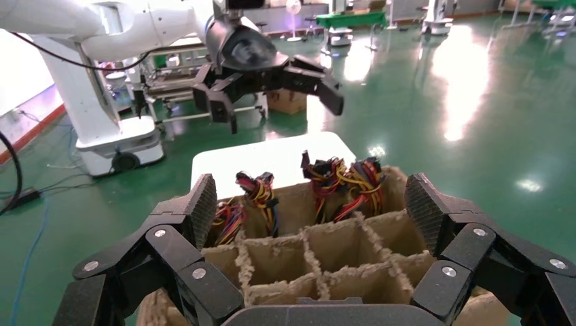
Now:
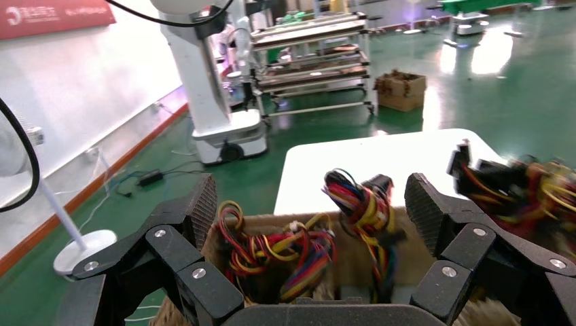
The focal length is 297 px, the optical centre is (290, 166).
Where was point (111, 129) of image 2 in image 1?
out of view
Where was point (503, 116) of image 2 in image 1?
[366, 116]
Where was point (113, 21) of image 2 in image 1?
out of view
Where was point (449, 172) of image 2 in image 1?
[301, 166]
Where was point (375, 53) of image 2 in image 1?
hidden
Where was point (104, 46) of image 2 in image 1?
out of view
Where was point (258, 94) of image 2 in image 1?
[151, 102]
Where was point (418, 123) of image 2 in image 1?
[303, 124]
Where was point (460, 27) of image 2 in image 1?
[332, 39]
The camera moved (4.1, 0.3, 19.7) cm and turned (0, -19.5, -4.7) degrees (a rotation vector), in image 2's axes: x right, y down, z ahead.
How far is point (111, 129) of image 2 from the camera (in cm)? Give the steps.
Match in image 1: out of view, so can't triangulate
Depth ≈ 289.2 cm
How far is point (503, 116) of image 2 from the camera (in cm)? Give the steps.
Match in image 1: (366, 116)
Lens distortion: small
Without the rotation = (366, 116) rotated by (0, 19.5, 4.7) degrees = (494, 120)
Disparity in x = 494 − 503 = -9 px, too small to triangulate
Depth ≈ 246.1 cm
